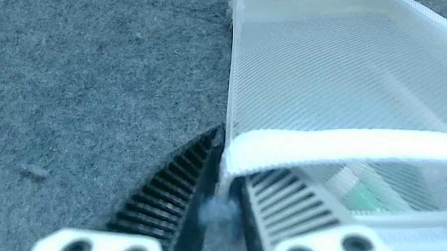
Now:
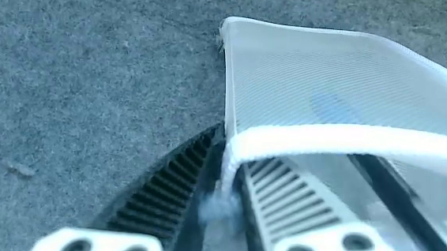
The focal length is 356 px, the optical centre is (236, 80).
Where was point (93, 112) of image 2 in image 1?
[107, 105]
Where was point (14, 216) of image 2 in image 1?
[26, 224]
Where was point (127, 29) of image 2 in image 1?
[139, 22]
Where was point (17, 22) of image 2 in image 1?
[35, 29]
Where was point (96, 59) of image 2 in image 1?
[110, 53]
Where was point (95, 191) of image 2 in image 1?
[110, 187]
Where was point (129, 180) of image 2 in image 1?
[145, 171]
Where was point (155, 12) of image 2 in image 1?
[166, 2]
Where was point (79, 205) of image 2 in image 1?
[93, 204]
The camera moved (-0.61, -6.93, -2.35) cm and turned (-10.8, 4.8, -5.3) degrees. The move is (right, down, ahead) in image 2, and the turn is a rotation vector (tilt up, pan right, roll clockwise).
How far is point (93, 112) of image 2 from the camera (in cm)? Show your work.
Match in image 1: (107, 105)
Lens distortion: small
Corrected for the turn = (107, 105) rotated by (10.8, -4.8, 5.3) degrees = (72, 23)
Disparity in y = 23 - 112 = -89 px
Pixels from centre = 23 - 80 = -57 px
Depth = (focal length * move down - pixels from centre * move ahead) / disparity = (356 * (-6.93) - (-57) * (-2.35)) / (-89) = (-2467.08 - 133.95) / (-89) = -2601.03 / (-89) = 29.2 cm
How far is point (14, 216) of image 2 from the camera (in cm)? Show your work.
Match in image 1: (26, 224)
Lens distortion: small
Corrected for the turn = (26, 224) rotated by (10.8, -4.8, 5.3) degrees = (-14, 135)
Disparity in y = 135 - 216 = -81 px
Pixels from centre = 135 - 80 = 55 px
Depth = (focal length * move down - pixels from centre * move ahead) / disparity = (356 * (-6.93) - 55 * (-2.35)) / (-81) = (-2467.08 - (-129.25)) / (-81) = -2337.83 / (-81) = 28.9 cm
